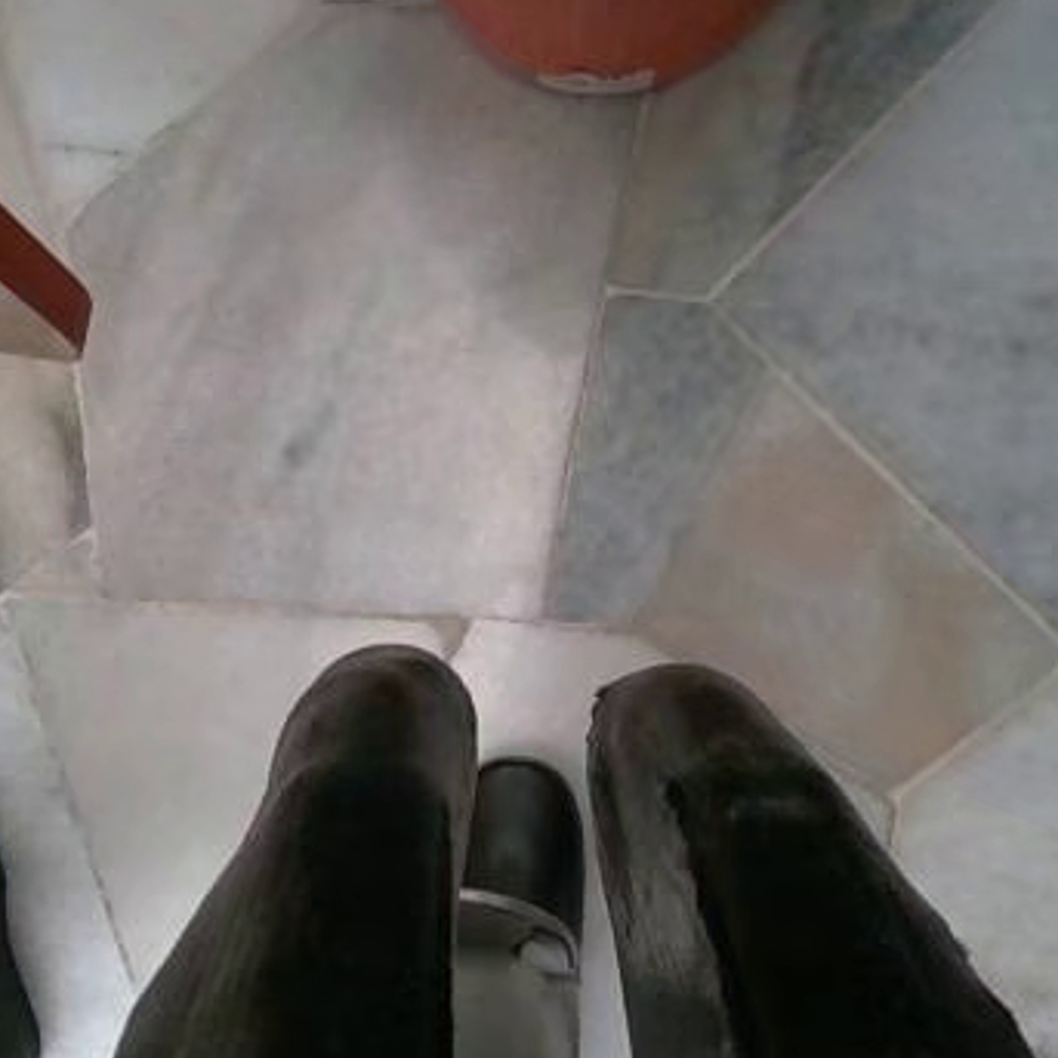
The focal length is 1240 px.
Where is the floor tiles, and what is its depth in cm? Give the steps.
Location: (399, 306)
Endpoints: (327, 607), (369, 7)
Apparent size = √((369 − 327)² + (607 − 7)²) = 601 px
Actual size ≈ 32.3 cm
Distance from the camera = focal length × actual size / apparent size = 1240 × 32.3 / 601 = 66.6 cm
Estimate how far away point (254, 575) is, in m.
0.665
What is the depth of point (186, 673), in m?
0.667
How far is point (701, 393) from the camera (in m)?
0.649
